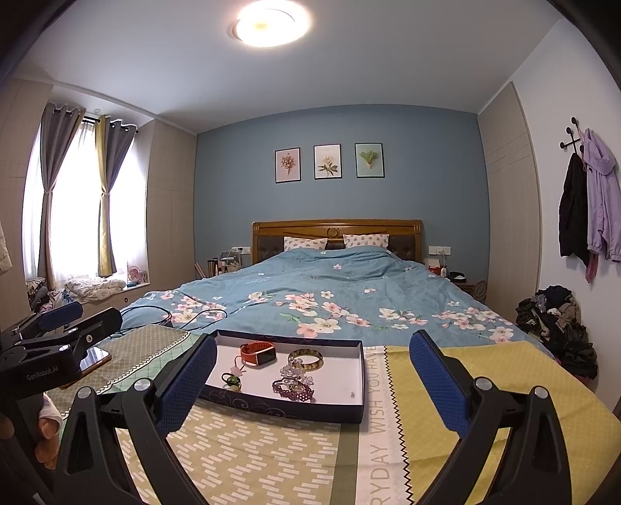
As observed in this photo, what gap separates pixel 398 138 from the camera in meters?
2.205

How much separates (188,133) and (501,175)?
3.804 metres

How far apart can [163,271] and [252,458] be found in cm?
277.8

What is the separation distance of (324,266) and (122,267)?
226.6cm

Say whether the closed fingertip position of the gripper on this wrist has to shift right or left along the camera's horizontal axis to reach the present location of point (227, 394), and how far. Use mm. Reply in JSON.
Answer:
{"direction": "left", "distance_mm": 113}

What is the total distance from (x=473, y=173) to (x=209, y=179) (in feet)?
10.589

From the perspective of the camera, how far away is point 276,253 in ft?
8.338

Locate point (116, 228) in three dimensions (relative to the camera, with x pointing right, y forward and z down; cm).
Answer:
(-216.1, 195.3, -44.3)

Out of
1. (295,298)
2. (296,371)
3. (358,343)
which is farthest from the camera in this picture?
(295,298)

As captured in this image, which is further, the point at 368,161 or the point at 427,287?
the point at 368,161

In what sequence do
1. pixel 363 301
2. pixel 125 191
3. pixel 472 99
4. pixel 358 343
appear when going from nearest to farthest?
pixel 358 343, pixel 363 301, pixel 472 99, pixel 125 191

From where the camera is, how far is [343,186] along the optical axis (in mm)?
2420

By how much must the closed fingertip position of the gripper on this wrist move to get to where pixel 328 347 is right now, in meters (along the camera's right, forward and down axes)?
(0.030, 0.303, 0.112)

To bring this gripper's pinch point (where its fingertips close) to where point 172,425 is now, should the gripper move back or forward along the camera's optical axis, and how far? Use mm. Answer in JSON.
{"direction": "back", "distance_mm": 69}

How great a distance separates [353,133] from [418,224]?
122.6 cm

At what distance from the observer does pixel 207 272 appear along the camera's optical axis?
294.6 centimetres

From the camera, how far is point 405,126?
215.9 centimetres

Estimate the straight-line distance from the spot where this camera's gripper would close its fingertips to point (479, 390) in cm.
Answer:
9.0

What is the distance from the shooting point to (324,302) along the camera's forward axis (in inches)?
39.73

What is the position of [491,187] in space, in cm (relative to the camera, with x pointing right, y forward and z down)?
(197.2, 194.4, -89.7)

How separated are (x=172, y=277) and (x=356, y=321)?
99.91 inches

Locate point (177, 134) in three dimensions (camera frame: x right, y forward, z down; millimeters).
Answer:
(-1728, 2350, -1722)

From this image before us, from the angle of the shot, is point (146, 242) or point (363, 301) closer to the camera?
point (363, 301)

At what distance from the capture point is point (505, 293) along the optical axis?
1.760m

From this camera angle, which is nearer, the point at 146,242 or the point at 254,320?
the point at 254,320

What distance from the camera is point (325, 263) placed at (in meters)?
1.991

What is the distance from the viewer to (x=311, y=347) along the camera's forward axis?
438mm
